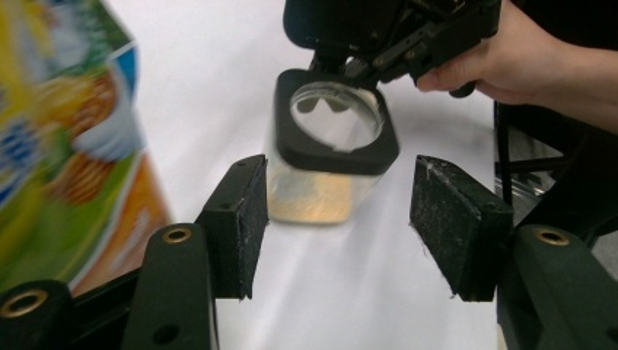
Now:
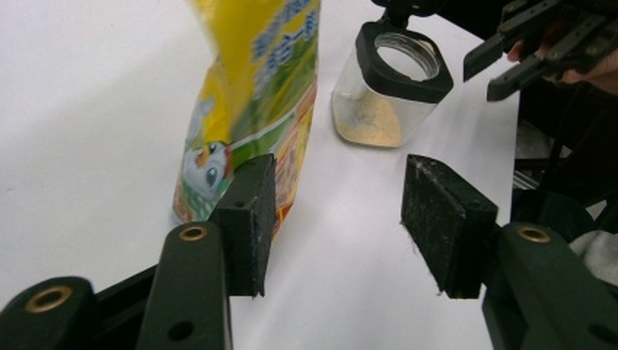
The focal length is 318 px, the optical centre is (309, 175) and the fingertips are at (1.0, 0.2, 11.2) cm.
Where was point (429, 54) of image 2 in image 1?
[370, 108]
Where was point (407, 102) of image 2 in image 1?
[341, 174]
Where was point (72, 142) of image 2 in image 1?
out of view
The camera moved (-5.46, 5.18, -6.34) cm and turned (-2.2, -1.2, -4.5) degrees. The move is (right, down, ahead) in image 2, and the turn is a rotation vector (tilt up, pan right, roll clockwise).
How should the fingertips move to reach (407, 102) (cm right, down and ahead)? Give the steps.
In image 1: (341, 174)
Lens distortion: small
With the camera's turn undone = (341, 174) rotated by (2.2, 1.2, 4.5) degrees = (348, 165)
Parallax in y = 165 − 102 = 63 px
Pixels from centre = 165 − 175 = -10 px
Depth = (focal length × move down − pixels from centre × move ahead) / parallax = (318 × 5.18 − (-10) × (-6.34)) / 63 = (1647.24 − 63.4) / 63 = 1583.84 / 63 = 25.1 cm
Right of the camera = (x − centre x) × depth / focal length = (407 − 309) × 25.1 / 318 = 7.7 cm
Down from the camera = (y − centre y) × depth / focal length = (102 − 175) × 25.1 / 318 = -5.8 cm
Offset = (right, down, depth) − fingertips = (7.7, -5.8, 25.1) − (1.0, 0.2, 11.2) = (6.7, -6.0, 13.9) cm
If I closed now, would that point be between the fingertips? no
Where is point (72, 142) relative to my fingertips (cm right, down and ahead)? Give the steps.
In image 1: out of view, so can't triangulate
Depth by eye ≈ 22.3 cm
Right of the camera ≈ -16.8 cm
Down from the camera ≈ -2.4 cm
Offset = (right, down, depth) − fingertips = (-16.8, -2.4, 22.3) − (1.0, 0.2, 11.2) = (-17.8, -2.6, 11.1) cm
If I closed now, would that point be between the fingertips? no
